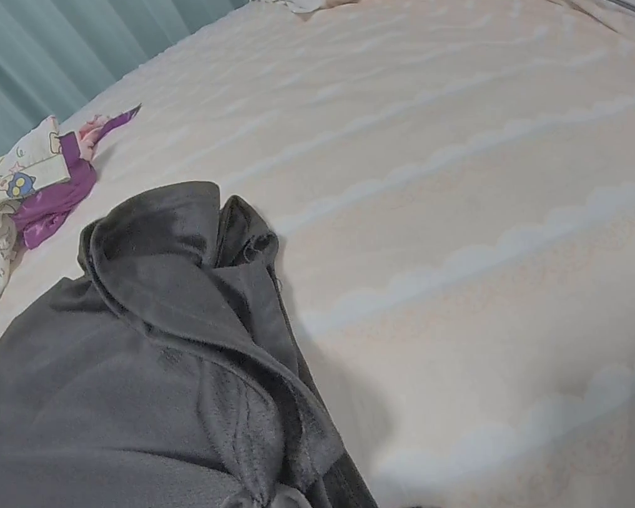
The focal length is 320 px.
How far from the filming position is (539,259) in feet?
0.467

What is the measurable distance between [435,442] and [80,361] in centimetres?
19.5

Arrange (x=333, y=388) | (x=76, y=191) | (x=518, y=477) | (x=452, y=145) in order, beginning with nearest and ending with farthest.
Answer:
1. (x=518, y=477)
2. (x=333, y=388)
3. (x=452, y=145)
4. (x=76, y=191)

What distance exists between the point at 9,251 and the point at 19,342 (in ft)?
0.870

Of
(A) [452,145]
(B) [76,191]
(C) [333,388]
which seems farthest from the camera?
(B) [76,191]

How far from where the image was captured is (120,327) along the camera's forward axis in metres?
0.162

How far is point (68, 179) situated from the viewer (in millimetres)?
354

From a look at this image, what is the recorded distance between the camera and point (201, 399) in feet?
0.392

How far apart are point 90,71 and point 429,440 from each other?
182.7 centimetres

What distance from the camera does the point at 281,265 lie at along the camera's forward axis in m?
0.186

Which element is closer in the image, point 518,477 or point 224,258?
point 518,477

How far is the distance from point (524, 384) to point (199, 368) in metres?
0.135

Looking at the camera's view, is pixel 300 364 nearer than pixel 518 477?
No

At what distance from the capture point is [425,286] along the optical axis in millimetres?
151

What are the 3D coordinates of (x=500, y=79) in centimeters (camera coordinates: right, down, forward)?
(15.4, -14.8, 24.9)

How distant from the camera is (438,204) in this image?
182 millimetres

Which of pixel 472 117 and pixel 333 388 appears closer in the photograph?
pixel 333 388

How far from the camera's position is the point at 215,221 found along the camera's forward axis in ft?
0.617

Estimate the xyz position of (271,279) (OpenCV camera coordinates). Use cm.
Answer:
(-2.5, 1.4, 17.8)

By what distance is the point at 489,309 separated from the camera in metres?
0.134

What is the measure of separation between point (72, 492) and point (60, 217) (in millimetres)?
378

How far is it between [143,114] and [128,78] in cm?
64.4

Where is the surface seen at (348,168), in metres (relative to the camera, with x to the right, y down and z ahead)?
(0.022, -0.058, 0.225)
